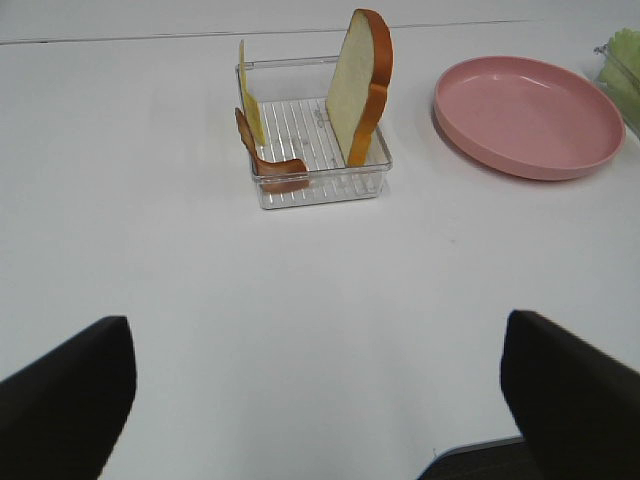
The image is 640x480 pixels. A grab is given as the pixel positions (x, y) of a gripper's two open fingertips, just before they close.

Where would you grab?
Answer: [[567, 148], [605, 185]]

